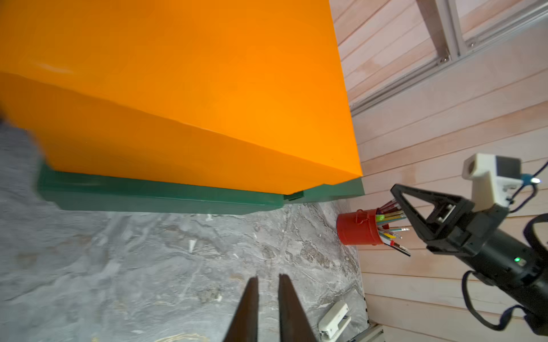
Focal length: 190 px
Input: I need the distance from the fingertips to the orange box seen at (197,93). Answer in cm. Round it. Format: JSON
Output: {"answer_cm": 10}
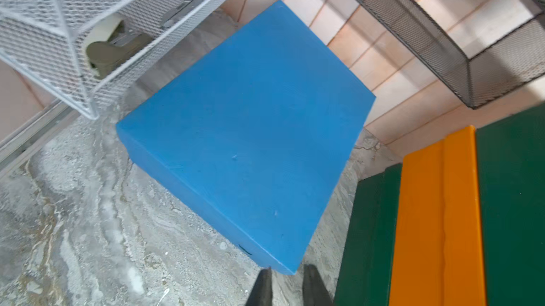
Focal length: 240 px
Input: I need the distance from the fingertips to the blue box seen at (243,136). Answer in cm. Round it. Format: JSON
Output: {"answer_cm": 22}
